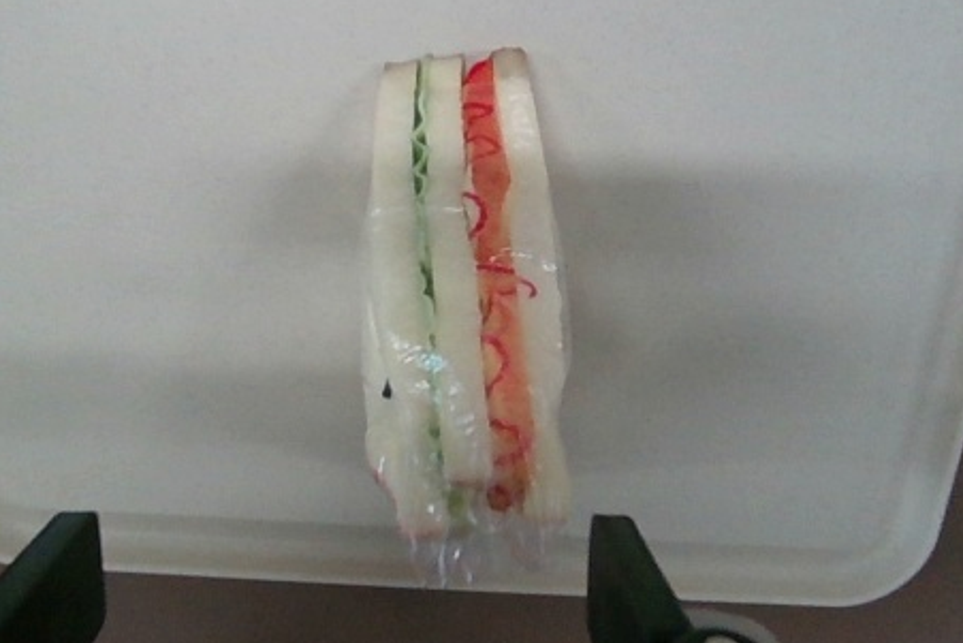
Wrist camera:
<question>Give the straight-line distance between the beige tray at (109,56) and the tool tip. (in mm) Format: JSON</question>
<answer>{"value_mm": 179}</answer>
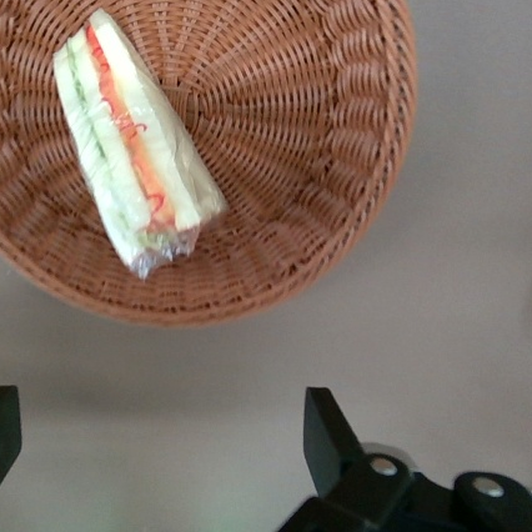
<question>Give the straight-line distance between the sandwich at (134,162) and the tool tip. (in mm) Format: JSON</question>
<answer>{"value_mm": 127}</answer>
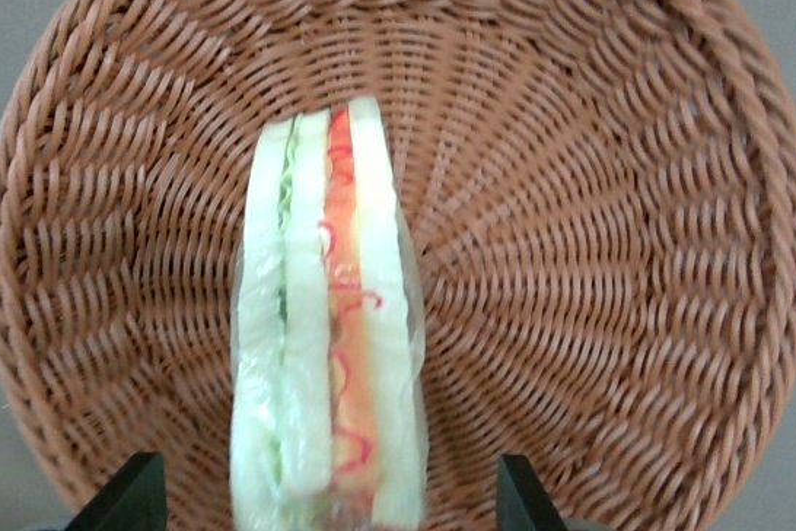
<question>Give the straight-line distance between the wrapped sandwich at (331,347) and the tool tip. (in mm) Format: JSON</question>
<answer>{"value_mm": 37}</answer>
